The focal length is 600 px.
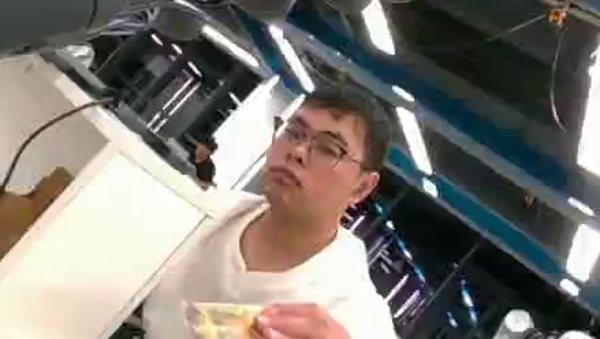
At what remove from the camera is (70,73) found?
0.64m

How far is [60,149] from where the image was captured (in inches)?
32.92

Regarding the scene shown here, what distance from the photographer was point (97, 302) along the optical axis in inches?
26.14

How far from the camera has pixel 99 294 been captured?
65.7cm

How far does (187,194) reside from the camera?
666 mm

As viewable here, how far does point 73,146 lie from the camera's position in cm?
82.9
